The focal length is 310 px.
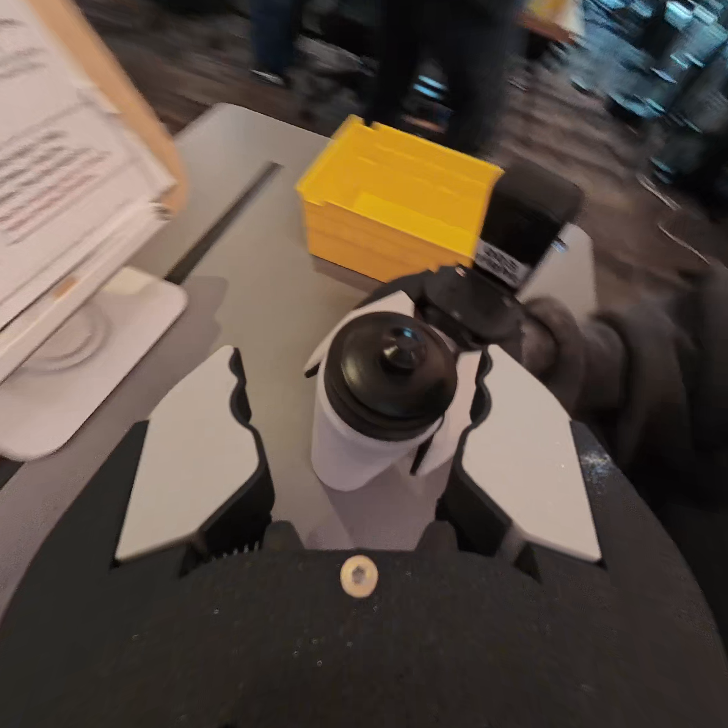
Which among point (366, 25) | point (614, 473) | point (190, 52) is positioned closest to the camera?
point (614, 473)

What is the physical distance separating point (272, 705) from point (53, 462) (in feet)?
1.214

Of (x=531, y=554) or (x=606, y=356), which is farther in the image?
(x=606, y=356)

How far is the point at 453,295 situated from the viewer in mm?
221

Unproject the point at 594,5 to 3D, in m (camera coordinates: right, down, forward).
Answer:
(2.587, -4.024, 3.425)

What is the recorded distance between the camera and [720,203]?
6.989 feet

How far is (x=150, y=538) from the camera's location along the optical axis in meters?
0.058

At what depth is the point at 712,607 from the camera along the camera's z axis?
26.5 cm

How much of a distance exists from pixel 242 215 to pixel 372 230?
0.228 meters

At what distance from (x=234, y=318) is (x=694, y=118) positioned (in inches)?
146.46

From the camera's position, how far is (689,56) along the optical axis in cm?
264.5

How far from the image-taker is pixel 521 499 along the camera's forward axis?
0.064m

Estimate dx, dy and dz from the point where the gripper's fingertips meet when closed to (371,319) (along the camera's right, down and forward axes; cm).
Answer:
(0.5, -1.2, 1.0)

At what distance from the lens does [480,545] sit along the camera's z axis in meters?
0.070

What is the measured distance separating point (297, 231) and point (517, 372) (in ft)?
1.470

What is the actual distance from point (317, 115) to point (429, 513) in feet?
7.681

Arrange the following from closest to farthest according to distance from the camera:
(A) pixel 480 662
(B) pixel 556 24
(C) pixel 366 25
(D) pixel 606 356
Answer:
(A) pixel 480 662, (D) pixel 606 356, (B) pixel 556 24, (C) pixel 366 25

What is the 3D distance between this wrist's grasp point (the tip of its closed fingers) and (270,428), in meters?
0.223

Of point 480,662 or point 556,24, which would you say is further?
point 556,24

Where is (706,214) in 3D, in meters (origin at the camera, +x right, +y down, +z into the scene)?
(2.367, -1.032, 2.113)

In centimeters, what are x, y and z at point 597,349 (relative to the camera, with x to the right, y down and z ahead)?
(25.7, -1.6, 33.7)

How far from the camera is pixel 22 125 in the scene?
0.203 meters

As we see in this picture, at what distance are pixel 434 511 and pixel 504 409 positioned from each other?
267mm

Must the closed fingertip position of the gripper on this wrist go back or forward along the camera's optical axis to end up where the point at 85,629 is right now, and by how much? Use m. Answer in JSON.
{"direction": "back", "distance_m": 0.097}

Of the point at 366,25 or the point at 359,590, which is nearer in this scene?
the point at 359,590

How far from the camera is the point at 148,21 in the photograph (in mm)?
2100

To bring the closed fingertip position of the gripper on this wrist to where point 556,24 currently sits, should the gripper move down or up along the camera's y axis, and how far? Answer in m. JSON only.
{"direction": "up", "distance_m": 1.193}
